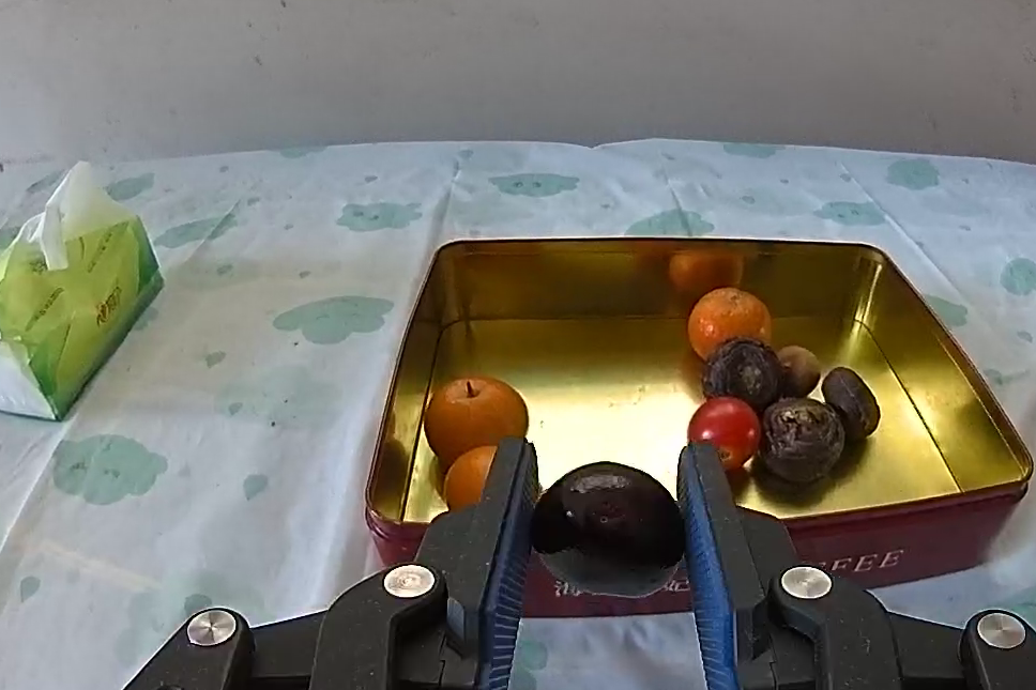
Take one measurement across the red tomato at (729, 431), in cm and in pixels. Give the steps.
Physical size: about 2.9 cm
Edge pixels: (699, 408), (755, 451)
Size in pixels = sqrt((755 - 699)^2 + (451 - 408)^2) = 71 px
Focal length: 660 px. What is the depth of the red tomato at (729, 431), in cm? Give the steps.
Depth = focal length * physical size / size in pixels = 660 * 2.9 / 71 = 27.0 cm
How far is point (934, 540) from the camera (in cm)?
19.5
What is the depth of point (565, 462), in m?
0.267
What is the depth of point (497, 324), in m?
0.344
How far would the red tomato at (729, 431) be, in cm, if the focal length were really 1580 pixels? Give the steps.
Depth = focal length * physical size / size in pixels = 1580 * 2.9 / 71 = 64.5 cm
